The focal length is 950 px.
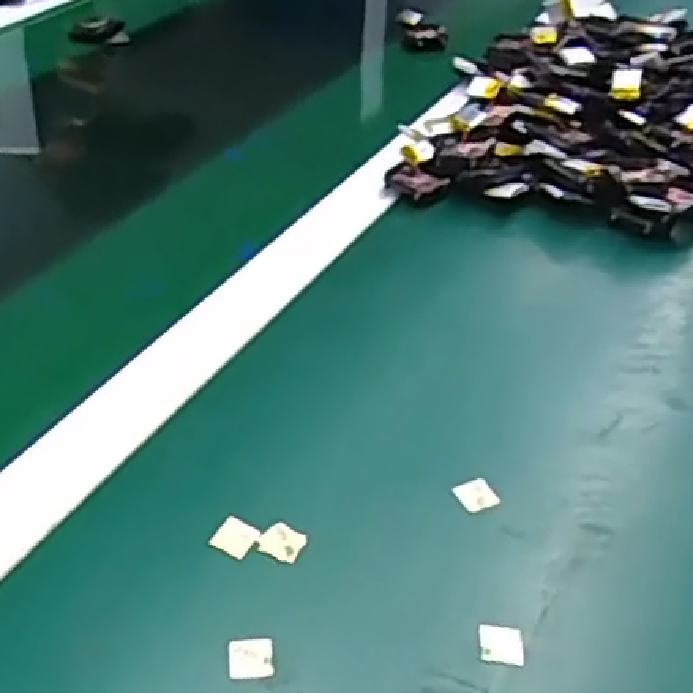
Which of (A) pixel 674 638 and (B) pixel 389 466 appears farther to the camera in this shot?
(B) pixel 389 466

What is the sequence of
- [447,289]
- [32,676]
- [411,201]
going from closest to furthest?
[32,676], [447,289], [411,201]

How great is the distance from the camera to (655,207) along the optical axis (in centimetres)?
59.9

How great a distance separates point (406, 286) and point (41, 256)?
44.27 inches

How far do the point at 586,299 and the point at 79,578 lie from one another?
0.328 m

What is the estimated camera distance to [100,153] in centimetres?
141.9

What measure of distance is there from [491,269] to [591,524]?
0.665 feet

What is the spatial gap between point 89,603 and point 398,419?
16.9 cm

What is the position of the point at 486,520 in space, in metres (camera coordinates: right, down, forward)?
(0.060, 0.075, 0.414)

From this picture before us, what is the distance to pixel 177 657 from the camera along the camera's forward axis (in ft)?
1.139

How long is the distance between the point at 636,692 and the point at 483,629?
0.189 feet

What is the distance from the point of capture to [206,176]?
63.4 centimetres

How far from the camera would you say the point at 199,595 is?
36.9 cm

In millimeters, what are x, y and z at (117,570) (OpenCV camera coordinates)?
(-91, 89, 375)

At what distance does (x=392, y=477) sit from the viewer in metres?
0.429

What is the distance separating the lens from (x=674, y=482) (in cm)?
43.6

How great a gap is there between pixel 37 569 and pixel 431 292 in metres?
0.269

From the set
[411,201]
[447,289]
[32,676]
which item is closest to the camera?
[32,676]

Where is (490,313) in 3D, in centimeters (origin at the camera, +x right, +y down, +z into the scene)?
(7.9, -1.8, 53.3)

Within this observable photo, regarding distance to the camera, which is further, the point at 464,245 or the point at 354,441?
the point at 464,245

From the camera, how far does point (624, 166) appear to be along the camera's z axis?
2.053 feet

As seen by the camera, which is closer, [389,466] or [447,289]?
[389,466]

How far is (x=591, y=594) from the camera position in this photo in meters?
0.384
